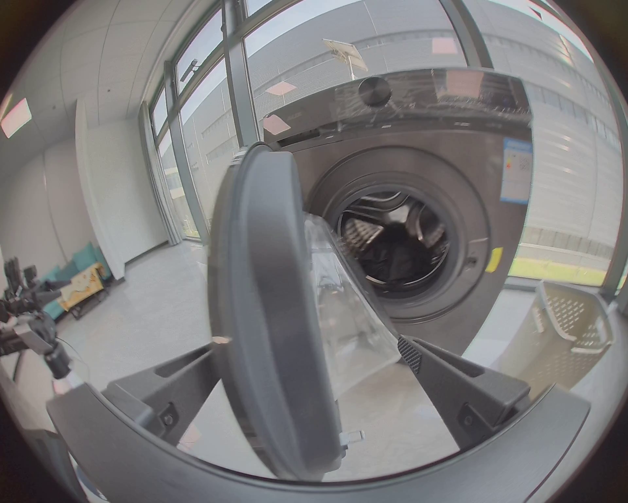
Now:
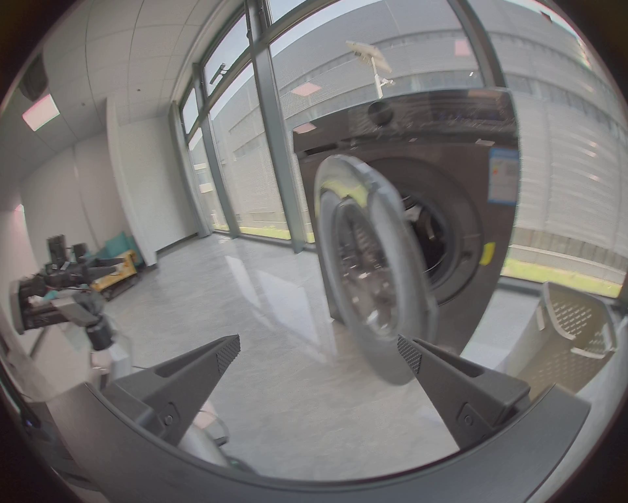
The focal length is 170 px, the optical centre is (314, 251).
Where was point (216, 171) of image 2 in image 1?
[186, 175]
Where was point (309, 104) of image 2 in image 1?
[284, 103]
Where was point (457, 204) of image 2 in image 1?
[464, 203]
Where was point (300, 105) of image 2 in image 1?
[274, 104]
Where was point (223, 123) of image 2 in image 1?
[196, 125]
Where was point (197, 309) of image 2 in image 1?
[167, 328]
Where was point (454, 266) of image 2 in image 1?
[458, 273]
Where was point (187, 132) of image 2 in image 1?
[157, 134]
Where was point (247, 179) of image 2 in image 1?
[218, 182]
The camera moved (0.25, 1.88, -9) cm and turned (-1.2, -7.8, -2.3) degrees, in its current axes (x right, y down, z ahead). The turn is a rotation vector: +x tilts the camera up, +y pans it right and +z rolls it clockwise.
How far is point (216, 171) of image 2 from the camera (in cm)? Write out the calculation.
Same point in image 1: (186, 175)
Lens distortion: too large to triangulate
Depth ≈ 207.8 cm
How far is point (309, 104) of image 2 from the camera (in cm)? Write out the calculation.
Same point in image 1: (284, 103)
Lens distortion: too large to triangulate
Depth ≈ 98.3 cm
